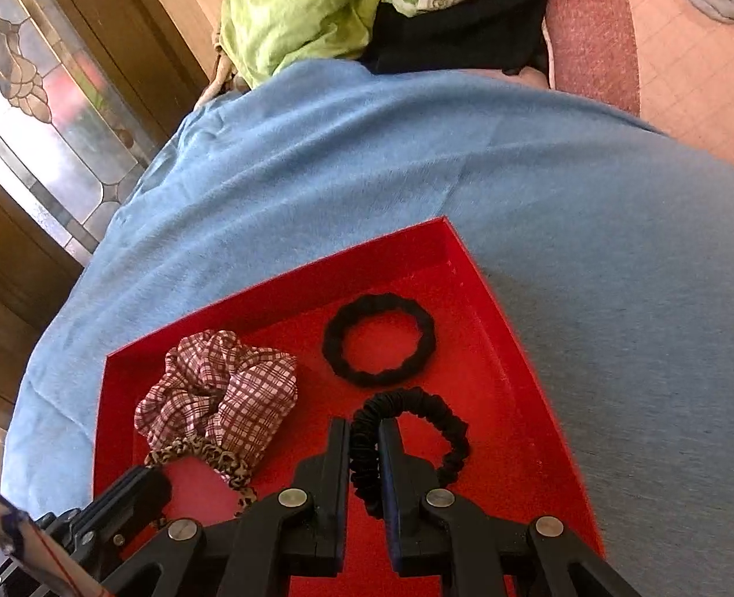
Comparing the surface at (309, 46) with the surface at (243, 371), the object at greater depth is the surface at (309, 46).
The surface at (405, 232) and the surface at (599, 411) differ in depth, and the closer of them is the surface at (599, 411).
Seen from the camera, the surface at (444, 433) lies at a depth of 136 millimeters.
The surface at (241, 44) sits 407 millimeters from the camera.
